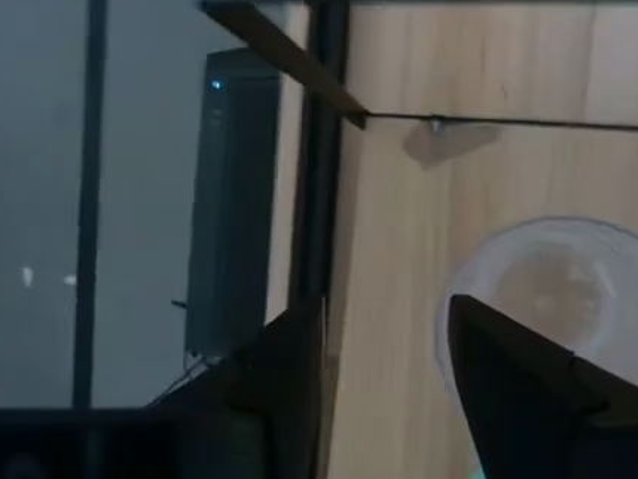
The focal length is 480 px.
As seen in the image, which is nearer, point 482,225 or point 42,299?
point 482,225

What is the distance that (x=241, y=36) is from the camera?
13.4cm

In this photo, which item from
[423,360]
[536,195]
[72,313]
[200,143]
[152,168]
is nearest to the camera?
[536,195]

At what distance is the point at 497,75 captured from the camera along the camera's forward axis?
0.255m

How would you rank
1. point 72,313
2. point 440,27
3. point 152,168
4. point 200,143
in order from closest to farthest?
1. point 440,27
2. point 200,143
3. point 152,168
4. point 72,313

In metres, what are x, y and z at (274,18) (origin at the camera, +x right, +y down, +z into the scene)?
(-0.026, -0.131, 0.285)

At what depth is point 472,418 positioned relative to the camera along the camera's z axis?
3.52 inches

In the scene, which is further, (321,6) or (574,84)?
(321,6)

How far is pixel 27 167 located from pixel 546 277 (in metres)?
1.604

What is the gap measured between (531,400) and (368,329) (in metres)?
0.180

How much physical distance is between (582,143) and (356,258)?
0.387 feet

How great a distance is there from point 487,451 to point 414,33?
0.245 meters

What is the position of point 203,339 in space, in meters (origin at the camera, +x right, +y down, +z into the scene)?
(-0.172, 0.151, 0.737)

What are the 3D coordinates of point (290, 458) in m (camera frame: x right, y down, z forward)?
(-0.004, 0.030, 0.067)

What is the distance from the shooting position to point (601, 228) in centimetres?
20.2

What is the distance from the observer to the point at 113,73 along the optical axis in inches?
53.52

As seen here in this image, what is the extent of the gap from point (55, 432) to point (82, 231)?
1519 mm

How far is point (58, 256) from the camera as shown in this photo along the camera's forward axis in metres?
1.441

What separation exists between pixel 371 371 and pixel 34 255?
1.498m

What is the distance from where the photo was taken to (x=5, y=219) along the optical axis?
1.509 m

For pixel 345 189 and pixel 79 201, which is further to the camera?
pixel 79 201

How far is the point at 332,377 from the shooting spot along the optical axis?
0.845 feet

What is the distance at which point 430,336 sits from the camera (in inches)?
9.14
